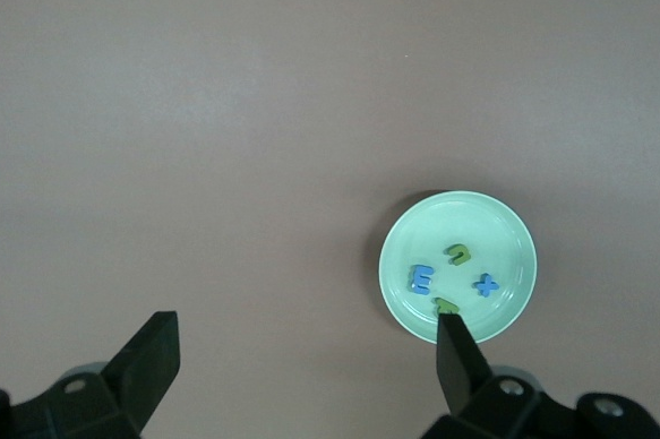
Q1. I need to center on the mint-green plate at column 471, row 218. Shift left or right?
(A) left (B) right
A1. B

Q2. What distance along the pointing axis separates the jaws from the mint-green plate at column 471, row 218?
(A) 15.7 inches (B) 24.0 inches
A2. A

